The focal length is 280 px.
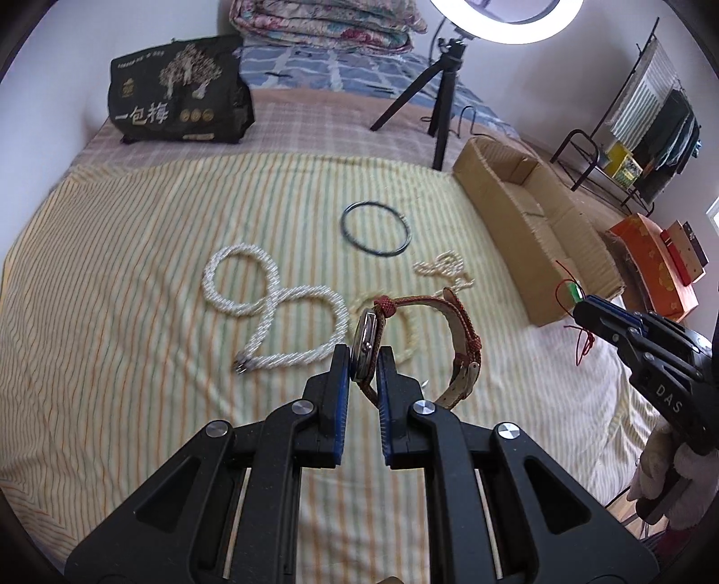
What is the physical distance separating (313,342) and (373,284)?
2.80 inches

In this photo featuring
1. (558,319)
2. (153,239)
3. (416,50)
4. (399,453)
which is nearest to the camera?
(399,453)

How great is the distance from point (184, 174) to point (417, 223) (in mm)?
268

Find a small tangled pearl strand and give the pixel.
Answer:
[443,269]

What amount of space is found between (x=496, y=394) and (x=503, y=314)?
8.3 centimetres

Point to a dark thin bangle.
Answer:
(376, 229)

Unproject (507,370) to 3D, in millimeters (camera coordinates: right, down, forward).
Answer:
(133, 79, 218)

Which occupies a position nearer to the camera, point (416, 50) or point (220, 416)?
point (220, 416)

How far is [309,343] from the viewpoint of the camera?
19.5 cm

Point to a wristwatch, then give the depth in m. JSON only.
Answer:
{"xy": [369, 343], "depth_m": 0.105}

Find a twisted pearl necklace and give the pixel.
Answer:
(274,314)

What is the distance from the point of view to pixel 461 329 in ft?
0.374

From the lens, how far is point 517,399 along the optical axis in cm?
20.4

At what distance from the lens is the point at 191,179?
0.247m

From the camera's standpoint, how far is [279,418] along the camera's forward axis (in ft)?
0.221

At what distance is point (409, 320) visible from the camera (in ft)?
0.726

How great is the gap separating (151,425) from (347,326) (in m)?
0.168

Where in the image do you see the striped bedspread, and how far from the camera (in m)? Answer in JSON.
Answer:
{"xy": [134, 314], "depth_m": 0.165}

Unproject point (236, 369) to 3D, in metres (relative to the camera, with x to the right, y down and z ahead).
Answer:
(-0.086, 0.059, 0.171)

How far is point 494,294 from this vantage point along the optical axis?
0.259 m

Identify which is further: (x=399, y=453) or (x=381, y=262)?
(x=381, y=262)

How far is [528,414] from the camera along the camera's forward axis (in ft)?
0.647
